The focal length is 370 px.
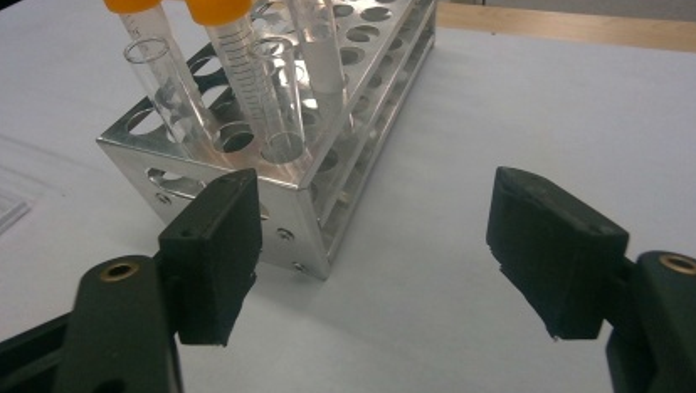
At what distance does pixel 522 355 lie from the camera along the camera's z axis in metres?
0.156

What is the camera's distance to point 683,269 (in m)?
0.064

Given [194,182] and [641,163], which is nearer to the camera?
[194,182]

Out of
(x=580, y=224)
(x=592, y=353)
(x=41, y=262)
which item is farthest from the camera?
(x=41, y=262)

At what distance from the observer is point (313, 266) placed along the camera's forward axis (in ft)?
0.585

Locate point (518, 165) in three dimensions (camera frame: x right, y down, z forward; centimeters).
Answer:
(10.7, -1.9, 22.7)

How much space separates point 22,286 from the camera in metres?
0.201

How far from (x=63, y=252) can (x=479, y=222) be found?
0.242 m

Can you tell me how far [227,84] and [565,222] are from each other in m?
0.160

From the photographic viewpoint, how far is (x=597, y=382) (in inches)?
5.79

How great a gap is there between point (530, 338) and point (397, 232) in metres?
0.080

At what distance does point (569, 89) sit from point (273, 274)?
25.0 centimetres

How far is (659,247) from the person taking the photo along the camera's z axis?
18.3cm

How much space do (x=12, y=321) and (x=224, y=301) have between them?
0.626 ft

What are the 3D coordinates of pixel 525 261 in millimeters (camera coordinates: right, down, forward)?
(42, 15, 86)

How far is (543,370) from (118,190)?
264 mm

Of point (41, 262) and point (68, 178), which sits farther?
point (68, 178)

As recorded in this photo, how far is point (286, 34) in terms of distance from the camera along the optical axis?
0.206 m

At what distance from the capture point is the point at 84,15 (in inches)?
17.41

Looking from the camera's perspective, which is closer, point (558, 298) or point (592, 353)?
point (558, 298)

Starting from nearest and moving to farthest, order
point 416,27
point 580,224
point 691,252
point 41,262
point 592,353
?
1. point 580,224
2. point 592,353
3. point 691,252
4. point 41,262
5. point 416,27

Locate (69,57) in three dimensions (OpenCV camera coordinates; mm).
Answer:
(-287, -143, 375)

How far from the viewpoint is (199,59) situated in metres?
0.198
